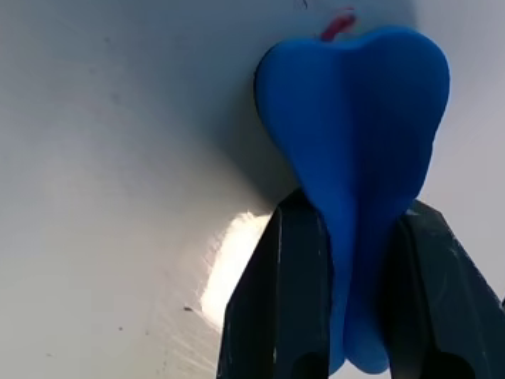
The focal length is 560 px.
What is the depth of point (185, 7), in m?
0.12
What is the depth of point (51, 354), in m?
0.15
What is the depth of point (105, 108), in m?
0.12
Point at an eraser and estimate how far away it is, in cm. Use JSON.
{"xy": [356, 113], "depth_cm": 10.5}
